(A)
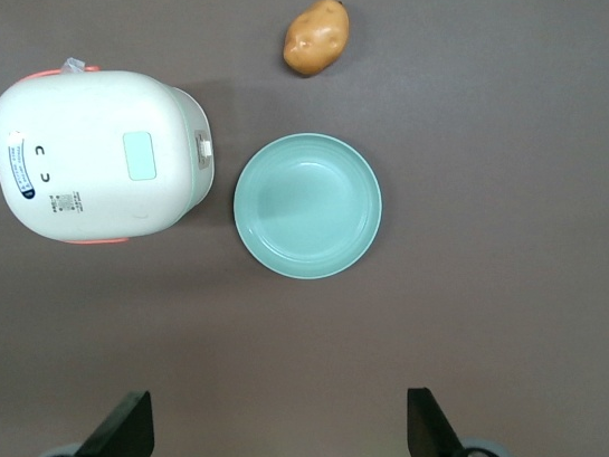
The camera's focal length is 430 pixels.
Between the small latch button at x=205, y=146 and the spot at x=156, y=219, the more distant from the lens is the small latch button at x=205, y=146.
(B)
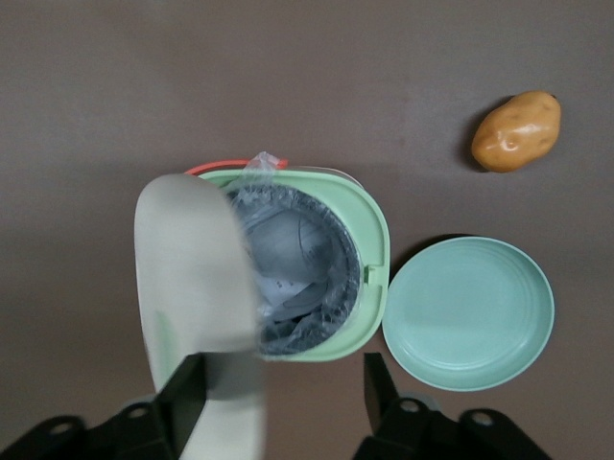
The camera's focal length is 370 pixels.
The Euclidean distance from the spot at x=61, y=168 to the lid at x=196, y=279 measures 439 mm.
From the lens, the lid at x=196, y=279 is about 150 mm away.
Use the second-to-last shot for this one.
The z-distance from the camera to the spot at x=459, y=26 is 551 mm.
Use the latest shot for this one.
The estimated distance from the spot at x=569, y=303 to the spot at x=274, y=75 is 446 mm.
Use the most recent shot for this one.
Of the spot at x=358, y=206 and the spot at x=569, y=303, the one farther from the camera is the spot at x=569, y=303.
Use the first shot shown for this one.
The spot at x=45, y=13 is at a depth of 558 mm.
